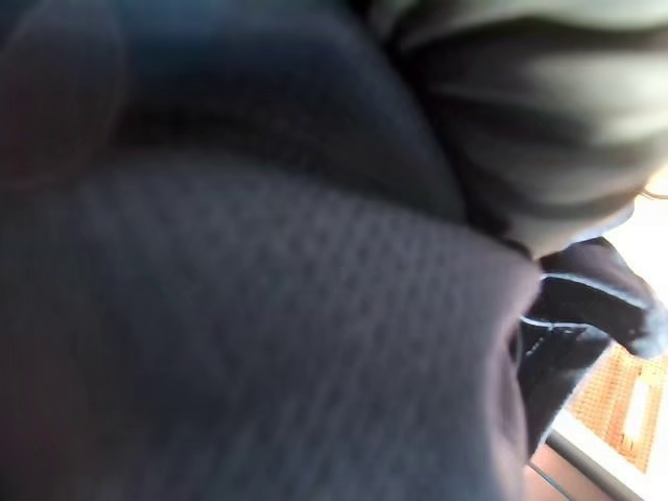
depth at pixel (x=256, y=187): 6.5 cm
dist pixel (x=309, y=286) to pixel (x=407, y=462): 3.8 cm
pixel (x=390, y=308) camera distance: 6.8 cm
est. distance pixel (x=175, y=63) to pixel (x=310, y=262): 4.6 cm
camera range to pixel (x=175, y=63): 6.3 cm
